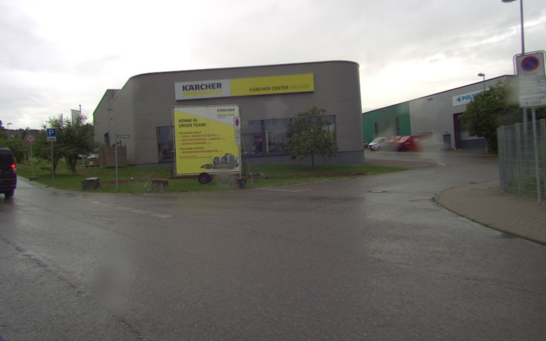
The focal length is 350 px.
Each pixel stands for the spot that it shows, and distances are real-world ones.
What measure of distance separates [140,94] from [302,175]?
16082 millimetres

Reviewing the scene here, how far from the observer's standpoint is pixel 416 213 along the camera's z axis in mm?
8980

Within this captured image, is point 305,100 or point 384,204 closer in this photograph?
point 384,204

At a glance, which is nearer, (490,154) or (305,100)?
(305,100)

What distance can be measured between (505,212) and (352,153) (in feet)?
73.4

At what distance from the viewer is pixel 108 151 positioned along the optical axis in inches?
1205

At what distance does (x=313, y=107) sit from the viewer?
30.2 metres

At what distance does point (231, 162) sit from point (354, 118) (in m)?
15.7

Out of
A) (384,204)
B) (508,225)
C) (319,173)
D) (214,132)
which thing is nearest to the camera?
(508,225)

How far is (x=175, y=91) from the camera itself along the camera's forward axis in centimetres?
2953

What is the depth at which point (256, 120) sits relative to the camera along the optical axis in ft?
98.4

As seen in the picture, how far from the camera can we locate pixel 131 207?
1041 cm

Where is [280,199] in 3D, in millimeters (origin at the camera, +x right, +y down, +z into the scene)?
(231, 943, 12037)

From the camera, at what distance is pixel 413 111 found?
54876 mm

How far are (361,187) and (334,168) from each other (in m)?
11.7

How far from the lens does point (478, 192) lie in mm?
12077

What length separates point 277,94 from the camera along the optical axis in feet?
98.2

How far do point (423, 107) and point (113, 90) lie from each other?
4376cm

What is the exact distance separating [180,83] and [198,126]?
12486 mm

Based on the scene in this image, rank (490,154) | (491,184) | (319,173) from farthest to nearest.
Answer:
(490,154) → (319,173) → (491,184)

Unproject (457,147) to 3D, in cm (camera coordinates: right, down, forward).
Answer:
(2479, -312, 4792)

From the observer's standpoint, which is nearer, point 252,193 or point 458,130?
point 252,193

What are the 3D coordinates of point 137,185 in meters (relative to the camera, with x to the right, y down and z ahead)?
(-7.00, 0.73, 17.79)
